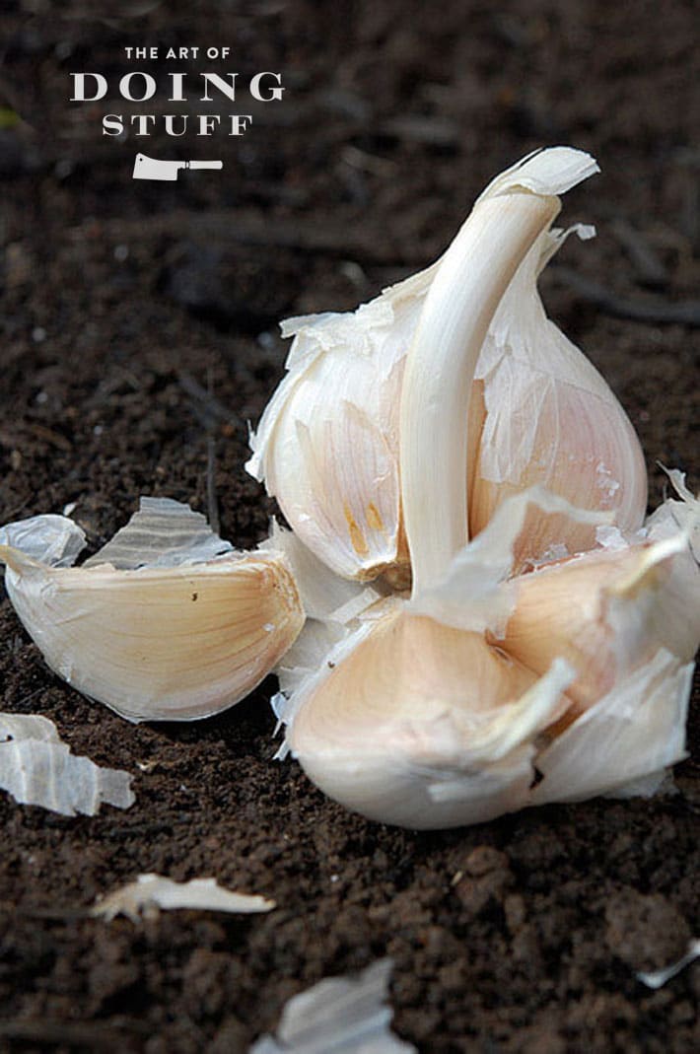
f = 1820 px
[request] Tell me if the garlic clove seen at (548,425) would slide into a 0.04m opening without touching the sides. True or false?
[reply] True.
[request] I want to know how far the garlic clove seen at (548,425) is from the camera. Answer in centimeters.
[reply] Roughly 21.9cm from the viewpoint.
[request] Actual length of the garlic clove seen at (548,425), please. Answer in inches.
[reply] Roughly 1.4in.
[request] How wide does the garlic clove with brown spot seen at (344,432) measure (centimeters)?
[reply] I'd put it at 1.7cm.
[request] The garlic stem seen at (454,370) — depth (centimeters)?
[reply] Around 21.1cm.
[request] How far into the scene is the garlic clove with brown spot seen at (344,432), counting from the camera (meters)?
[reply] Roughly 0.221m from the viewpoint.
